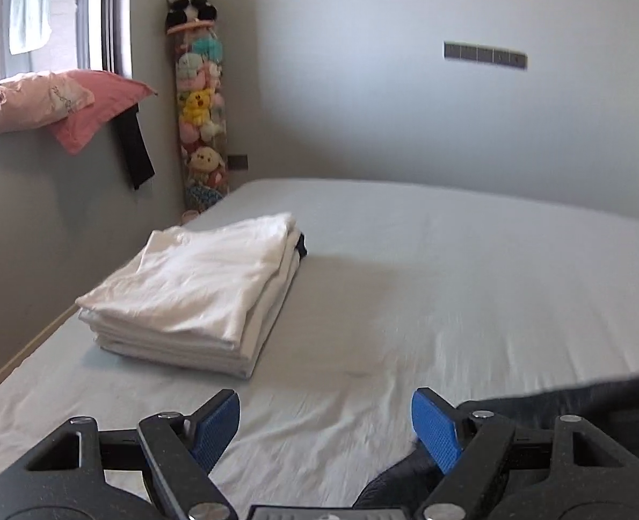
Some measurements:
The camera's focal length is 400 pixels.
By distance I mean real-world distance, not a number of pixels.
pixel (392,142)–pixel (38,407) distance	189 cm
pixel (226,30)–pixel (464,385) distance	213 cm
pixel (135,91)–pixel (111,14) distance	56 cm
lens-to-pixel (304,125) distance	205 cm
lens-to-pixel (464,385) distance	48 cm
